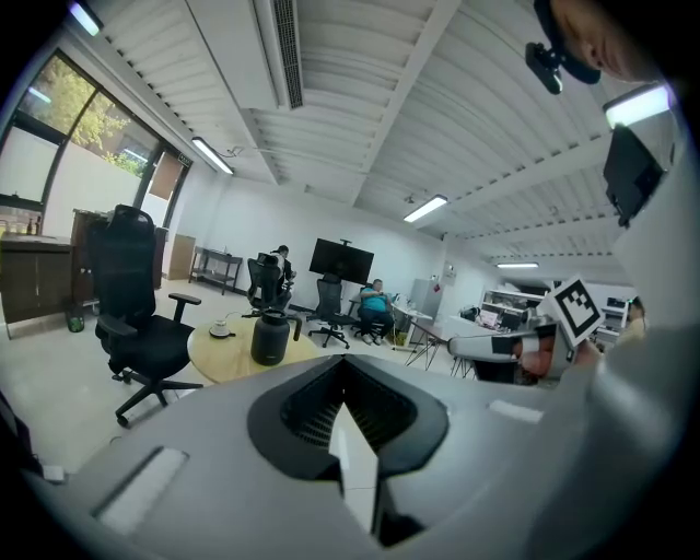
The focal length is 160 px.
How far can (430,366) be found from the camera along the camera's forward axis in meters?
2.49

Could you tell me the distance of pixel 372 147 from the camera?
181.0 cm

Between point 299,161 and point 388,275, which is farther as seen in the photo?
point 388,275

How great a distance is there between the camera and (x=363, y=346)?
276.3 cm

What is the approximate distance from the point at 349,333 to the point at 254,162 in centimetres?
413.1

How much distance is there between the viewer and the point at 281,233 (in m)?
3.55

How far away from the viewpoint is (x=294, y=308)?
142.51 inches

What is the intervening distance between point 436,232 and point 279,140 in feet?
14.00

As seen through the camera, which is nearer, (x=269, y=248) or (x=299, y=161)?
(x=299, y=161)

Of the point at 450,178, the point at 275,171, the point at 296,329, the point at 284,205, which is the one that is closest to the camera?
the point at 296,329

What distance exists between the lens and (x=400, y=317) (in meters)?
3.74

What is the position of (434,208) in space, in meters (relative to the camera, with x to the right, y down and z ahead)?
(1.373, -1.139, 2.366)

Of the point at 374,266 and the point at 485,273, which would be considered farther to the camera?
the point at 485,273

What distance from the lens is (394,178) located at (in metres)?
2.58

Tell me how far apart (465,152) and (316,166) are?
8.226 feet

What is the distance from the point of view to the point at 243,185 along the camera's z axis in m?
3.37

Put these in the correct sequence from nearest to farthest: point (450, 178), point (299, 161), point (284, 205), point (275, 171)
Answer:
point (450, 178), point (299, 161), point (275, 171), point (284, 205)

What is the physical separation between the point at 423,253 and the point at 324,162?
125.85 inches

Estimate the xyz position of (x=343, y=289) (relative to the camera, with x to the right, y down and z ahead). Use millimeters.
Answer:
(-119, 230, 3655)

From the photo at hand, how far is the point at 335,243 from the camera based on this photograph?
348.4 centimetres

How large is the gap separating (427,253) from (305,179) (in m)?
3.53

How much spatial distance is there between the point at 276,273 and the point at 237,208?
108.25 inches

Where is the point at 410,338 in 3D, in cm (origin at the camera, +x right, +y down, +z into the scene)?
(122.1, 118.7, 306.8)
